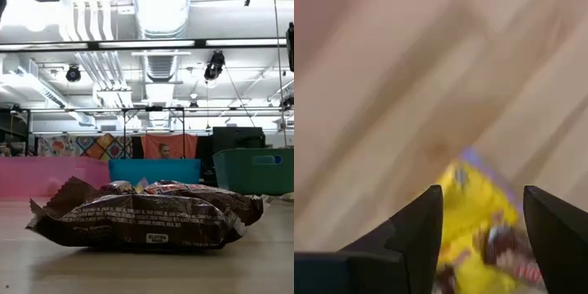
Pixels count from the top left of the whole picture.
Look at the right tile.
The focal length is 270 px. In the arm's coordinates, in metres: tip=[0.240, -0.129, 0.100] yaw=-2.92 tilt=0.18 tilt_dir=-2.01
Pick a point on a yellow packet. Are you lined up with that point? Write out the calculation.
Yellow packet: pixel (470, 209)
Where the gripper would land: (457, 144)
Error right in the image ~ 0.009 m
Error up in the image ~ -0.054 m
Image right, in the arm's axes = (cos(yaw), sin(yaw)) = (cos(-2.92), sin(-2.92)) = (-0.976, -0.220)
Image up, in the arm's axes = (-sin(yaw), cos(yaw)) = (0.220, -0.976)
Move = error right * image right + error up * image up = 0.009 * (-0.976, -0.220) + (-0.054) * (0.220, -0.976) = (-0.021, 0.051) m
Goal = tip + move = (0.240, -0.129) + (-0.021, 0.051) = (0.219, -0.078) m
Length of the move = sqrt((-0.021)**2 + 0.051**2) = 0.055 m
Lined up (within 0.02 m)? 0.055 >= 0.02, so no
